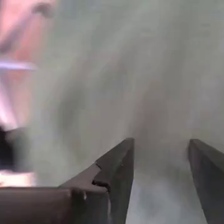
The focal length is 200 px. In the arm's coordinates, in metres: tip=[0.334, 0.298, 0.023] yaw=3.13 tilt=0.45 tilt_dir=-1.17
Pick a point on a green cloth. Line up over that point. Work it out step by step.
Green cloth: at (222, 74)
Spot straight below the gripper: (162, 145)
Gap right in the image ≈ 0.035 m
Gap up in the image ≈ 0.040 m
Image right, in the arm's axes = (cos(yaw), sin(yaw)) = (cos(3.13), sin(3.13)) = (-1.000, 0.012)
Image up, in the arm's axes = (-sin(yaw), cos(yaw)) = (-0.012, -1.000)
Move = gap right × image right + gap up × image up = 0.035 × (-1.000, 0.012) + 0.040 × (-0.012, -1.000) = (-0.035, -0.040) m
Target = tip + move = (0.334, 0.298) + (-0.035, -0.040) = (0.299, 0.258) m
Distance to move = √((-0.035)² + (-0.040)²) = 0.053 m
Lined up before the move (within 0.02 m)? 0.053 ≥ 0.02, so no
